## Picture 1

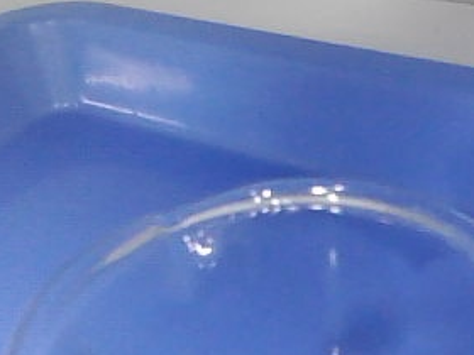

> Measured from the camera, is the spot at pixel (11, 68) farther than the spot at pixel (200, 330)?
yep
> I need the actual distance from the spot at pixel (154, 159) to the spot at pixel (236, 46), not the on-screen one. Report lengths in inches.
Roughly 1.7 inches in a straight line.
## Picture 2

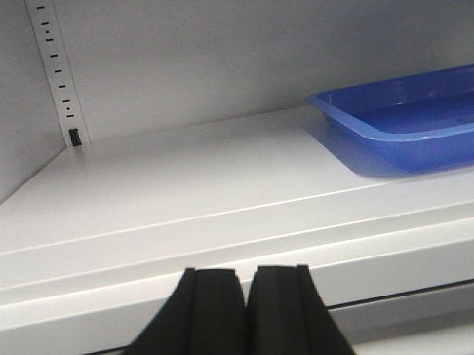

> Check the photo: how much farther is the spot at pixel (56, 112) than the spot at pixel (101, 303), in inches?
By about 15.3 inches.
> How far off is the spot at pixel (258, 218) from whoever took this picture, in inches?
About 12.2 inches from the camera.
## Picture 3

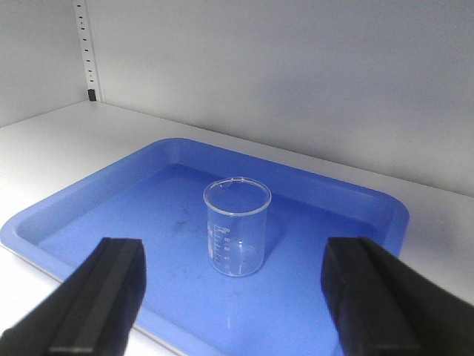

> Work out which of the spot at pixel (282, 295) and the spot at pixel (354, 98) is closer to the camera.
Pretty sure it's the spot at pixel (282, 295).
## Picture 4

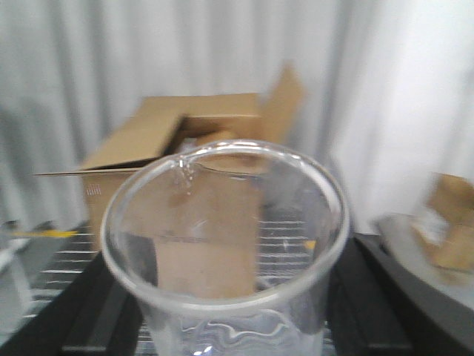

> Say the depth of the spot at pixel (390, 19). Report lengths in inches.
Roughly 46.9 inches.
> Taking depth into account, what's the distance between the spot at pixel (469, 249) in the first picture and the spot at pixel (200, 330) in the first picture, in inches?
Looks like 1.6 inches.
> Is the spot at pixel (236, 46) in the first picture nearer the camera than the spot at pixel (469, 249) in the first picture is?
nope
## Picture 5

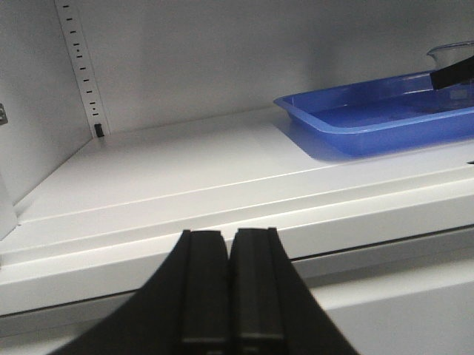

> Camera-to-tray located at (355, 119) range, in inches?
18.5 inches.
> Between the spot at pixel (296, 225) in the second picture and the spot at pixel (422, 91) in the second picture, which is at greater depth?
The farther one is the spot at pixel (422, 91) in the second picture.
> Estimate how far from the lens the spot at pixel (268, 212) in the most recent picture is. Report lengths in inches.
That's 10.7 inches.
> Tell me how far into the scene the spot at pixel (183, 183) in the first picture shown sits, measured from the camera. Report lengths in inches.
Around 10.0 inches.
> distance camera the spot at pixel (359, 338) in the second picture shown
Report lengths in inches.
I'd estimate 10.5 inches.
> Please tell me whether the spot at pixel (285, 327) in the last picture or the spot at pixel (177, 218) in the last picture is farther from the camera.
Probably the spot at pixel (177, 218) in the last picture.
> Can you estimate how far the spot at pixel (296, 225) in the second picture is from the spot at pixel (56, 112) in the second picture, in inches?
18.0 inches or so.
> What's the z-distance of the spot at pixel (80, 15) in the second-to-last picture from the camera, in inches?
I'd estimate 53.4 inches.
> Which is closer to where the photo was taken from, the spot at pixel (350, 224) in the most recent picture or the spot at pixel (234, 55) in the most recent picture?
The spot at pixel (350, 224) in the most recent picture is in front.
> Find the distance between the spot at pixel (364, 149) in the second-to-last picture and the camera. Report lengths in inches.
I'd say 56.4 inches.
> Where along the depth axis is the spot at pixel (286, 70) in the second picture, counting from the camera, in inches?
26.0 inches.
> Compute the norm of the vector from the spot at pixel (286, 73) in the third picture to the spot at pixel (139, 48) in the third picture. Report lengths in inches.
Roughly 10.9 inches.
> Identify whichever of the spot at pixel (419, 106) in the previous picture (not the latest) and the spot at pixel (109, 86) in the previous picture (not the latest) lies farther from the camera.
the spot at pixel (109, 86) in the previous picture (not the latest)
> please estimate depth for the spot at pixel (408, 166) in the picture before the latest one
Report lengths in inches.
54.7 inches or so.
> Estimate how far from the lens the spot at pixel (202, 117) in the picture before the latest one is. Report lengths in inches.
Approximately 53.1 inches.
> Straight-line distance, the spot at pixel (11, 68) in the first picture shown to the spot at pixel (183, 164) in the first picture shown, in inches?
Straight line: 2.7 inches.
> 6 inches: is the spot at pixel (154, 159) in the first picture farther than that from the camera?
yep
